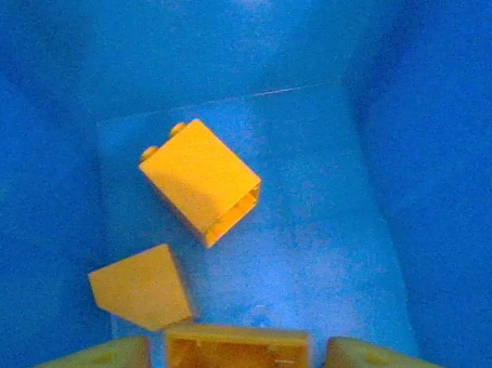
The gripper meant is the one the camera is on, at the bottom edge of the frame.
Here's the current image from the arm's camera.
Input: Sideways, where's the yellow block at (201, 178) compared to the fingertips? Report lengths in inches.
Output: 0.6 inches left, approximately.
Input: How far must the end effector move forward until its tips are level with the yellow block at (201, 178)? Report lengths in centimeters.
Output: 8.5 centimeters along the approach axis.
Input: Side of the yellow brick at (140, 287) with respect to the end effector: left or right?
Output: From what I can see, left.
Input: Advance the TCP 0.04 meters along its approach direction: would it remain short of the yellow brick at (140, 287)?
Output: yep
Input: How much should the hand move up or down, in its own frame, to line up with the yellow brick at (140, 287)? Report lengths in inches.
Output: Move 1.0 inches down.
